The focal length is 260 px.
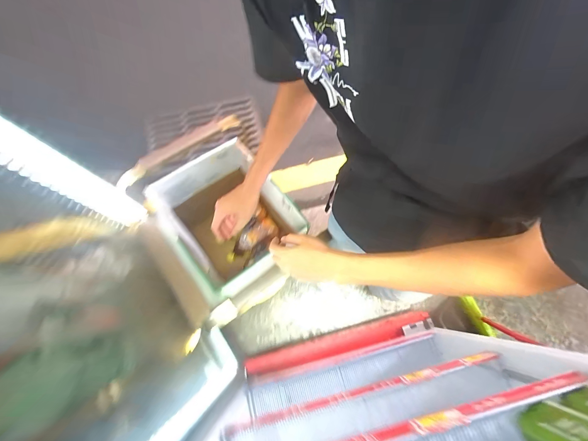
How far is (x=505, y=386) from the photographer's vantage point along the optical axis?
29.22 inches

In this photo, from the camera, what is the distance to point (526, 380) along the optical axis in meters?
0.710

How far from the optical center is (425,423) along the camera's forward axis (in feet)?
1.606

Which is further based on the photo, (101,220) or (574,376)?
(101,220)

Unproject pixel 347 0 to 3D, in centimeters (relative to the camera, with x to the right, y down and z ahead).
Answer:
(4.2, -17.3, 20.7)

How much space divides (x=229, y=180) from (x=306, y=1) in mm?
736

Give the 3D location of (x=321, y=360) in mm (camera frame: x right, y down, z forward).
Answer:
(123, 619, 1167)

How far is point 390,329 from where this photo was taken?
4.082 feet

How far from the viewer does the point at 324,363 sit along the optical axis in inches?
44.53

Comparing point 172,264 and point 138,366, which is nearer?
point 172,264

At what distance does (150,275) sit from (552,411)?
5.577 feet

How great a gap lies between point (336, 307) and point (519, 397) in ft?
3.284

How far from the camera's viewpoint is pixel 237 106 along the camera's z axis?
1892 mm

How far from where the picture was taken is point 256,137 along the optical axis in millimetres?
1959

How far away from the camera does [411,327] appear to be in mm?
1194

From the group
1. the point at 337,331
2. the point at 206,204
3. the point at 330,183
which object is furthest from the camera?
the point at 330,183

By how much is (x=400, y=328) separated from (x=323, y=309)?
0.418 metres

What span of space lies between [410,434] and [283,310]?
3.333 ft

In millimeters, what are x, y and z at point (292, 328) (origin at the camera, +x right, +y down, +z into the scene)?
(-11, 584, 1423)

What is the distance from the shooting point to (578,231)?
19.8cm

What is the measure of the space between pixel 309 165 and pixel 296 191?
0.213m

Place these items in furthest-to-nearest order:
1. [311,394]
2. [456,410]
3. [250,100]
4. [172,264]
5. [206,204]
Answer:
[250,100] > [172,264] > [311,394] > [206,204] > [456,410]

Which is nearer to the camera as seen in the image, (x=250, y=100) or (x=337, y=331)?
(x=337, y=331)
